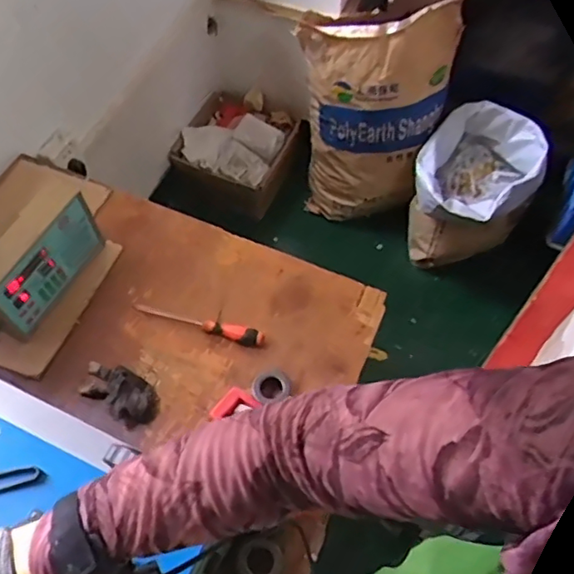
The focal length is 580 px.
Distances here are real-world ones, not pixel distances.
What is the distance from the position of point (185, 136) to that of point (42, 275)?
925 millimetres

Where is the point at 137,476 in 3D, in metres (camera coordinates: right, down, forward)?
(-0.104, 0.132, 0.407)

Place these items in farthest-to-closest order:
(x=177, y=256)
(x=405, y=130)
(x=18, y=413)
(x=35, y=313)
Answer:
(x=405, y=130) → (x=177, y=256) → (x=35, y=313) → (x=18, y=413)

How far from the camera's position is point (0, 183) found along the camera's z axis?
112.0cm

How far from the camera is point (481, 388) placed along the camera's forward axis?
307mm

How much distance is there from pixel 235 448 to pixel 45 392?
2.093 feet

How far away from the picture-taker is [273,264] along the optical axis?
3.413 feet

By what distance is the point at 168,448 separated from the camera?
413 millimetres

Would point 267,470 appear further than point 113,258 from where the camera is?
No

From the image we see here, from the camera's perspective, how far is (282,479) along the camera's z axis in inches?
15.28

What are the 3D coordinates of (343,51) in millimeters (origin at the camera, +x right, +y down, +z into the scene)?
(133, -557, 1385)

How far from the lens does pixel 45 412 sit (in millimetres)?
687

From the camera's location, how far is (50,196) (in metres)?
0.899

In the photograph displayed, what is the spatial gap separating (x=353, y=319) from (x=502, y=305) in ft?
2.871

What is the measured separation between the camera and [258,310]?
1.018m

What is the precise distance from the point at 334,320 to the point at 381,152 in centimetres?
75.6

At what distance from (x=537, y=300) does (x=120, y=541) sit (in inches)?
31.22

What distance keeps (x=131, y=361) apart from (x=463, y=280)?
1.116 meters

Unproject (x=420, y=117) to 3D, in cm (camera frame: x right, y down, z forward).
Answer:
(35.4, -44.9, 154.7)

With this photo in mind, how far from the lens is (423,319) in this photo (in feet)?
5.495

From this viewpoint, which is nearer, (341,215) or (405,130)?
(405,130)

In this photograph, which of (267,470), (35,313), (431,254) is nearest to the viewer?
(267,470)

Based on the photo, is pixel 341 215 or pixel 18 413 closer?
pixel 18 413
